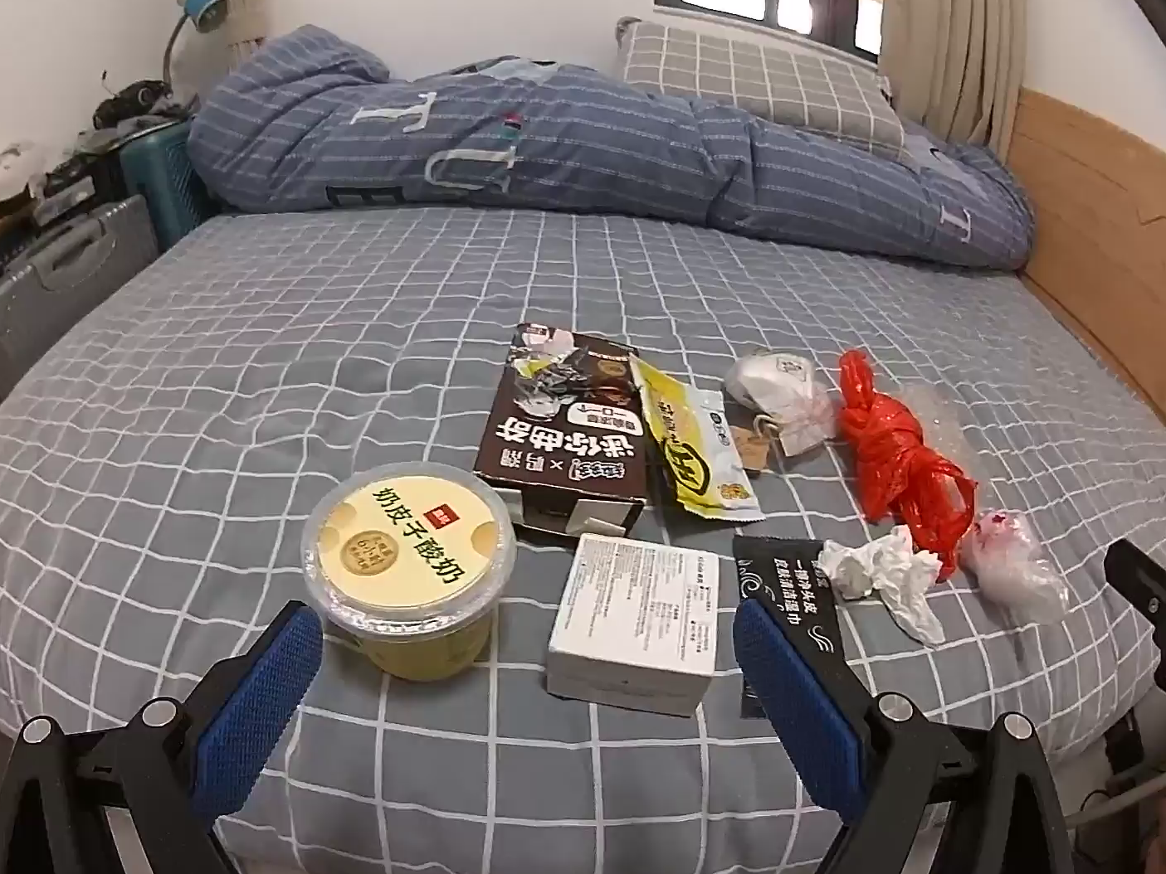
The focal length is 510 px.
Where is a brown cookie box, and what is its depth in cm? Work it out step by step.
Position in the image: (568, 428)
Endpoints: (491, 410), (647, 440)
Size in pixels = √((647 - 491)² + (440 - 410)²) = 159 px
Physical size ≈ 9.2 cm
Depth = focal length · physical size / size in pixels = 510 · 9.2 / 159 = 29.5 cm
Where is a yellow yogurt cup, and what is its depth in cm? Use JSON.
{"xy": [409, 566], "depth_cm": 18.9}
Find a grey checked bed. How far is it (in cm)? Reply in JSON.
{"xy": [199, 386], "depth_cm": 39.5}
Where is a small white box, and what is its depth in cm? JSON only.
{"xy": [635, 623], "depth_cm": 20.6}
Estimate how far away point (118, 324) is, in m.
0.513
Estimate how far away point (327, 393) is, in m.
0.385
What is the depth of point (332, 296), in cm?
53.9
